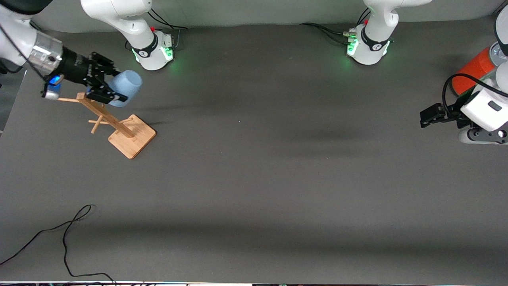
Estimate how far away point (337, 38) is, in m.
1.27
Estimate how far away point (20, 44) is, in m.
0.53
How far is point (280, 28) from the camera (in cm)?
131.2
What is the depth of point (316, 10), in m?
1.27
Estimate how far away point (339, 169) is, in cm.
105.6
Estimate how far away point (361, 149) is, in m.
1.08
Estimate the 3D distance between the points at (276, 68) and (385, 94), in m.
0.51
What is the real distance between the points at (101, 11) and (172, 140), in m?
0.54
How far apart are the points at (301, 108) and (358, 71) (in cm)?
33.9
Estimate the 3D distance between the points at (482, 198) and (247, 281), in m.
0.94
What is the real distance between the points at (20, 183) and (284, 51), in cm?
130.9
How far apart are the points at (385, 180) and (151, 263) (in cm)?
95.5
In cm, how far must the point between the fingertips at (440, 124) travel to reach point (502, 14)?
28.5
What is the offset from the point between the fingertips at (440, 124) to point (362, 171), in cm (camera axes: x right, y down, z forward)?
-3.6, 16.0, 38.5
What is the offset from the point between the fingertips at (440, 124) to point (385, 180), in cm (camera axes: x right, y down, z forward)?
4.6, 19.7, 37.0
